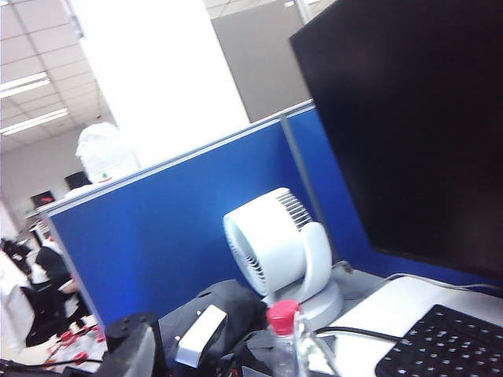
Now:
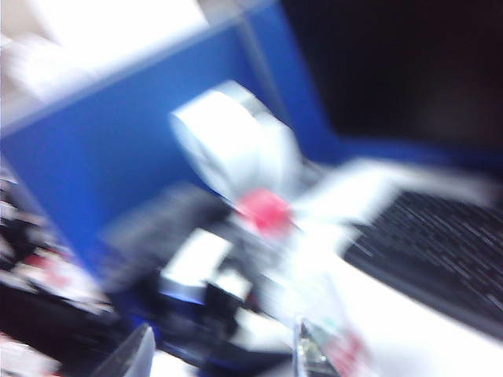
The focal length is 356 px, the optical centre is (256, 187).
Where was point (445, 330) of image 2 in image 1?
out of view
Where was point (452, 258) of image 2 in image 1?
out of view
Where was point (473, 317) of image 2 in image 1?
out of view
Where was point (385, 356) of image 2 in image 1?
out of view
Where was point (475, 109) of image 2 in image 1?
out of view
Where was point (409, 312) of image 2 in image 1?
out of view
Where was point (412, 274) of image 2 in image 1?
out of view
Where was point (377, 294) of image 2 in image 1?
out of view
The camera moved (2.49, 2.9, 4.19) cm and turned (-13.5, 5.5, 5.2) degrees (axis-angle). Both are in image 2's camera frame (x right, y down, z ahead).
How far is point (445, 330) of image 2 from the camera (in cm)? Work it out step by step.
Same point in image 1: out of view, so can't triangulate
Depth by eye ≈ 36.0 cm
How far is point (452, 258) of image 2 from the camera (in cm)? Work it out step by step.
Same point in image 1: out of view, so can't triangulate
Depth by eye ≈ 39.5 cm
